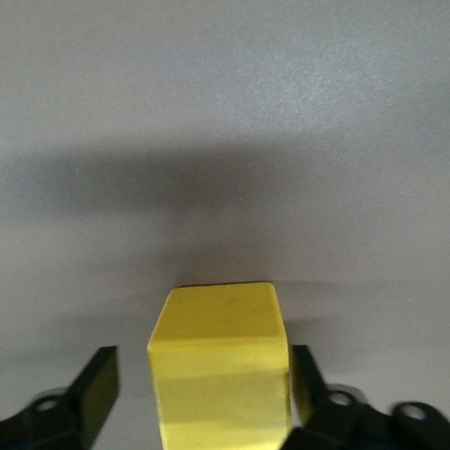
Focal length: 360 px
> Are my finger tips less than 4.6 cm off from the yellow block at (220, 370)? Answer yes or no.
yes
